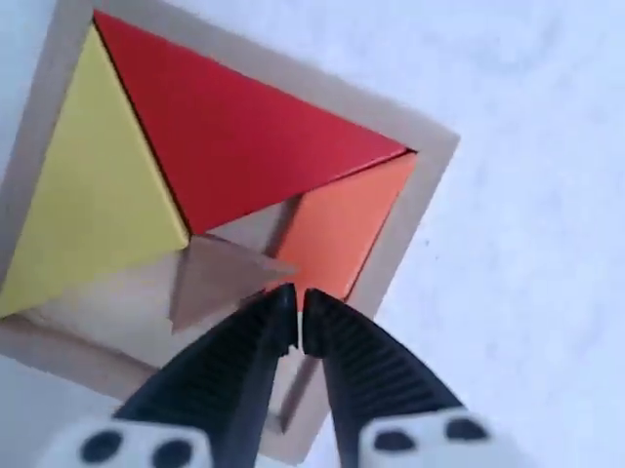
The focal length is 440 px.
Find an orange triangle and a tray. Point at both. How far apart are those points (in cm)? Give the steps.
Orange triangle: pixel (343, 228), depth ≈ 14.2 cm
Tray: pixel (432, 168), depth ≈ 13.8 cm
Difference in the image plane ≈ 3.3 cm
Depth difference = 14.2 − 13.8 = 0.4 cm
Total distance = √(difference in the image plane² + depth difference²) = √(3.3² + 0.4²) = 3.3 cm
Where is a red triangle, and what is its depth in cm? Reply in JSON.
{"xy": [243, 146], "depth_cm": 13.7}
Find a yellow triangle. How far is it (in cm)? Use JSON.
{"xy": [88, 186], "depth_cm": 14.0}
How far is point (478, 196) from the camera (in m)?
0.151
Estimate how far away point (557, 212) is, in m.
0.152
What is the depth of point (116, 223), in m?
0.142
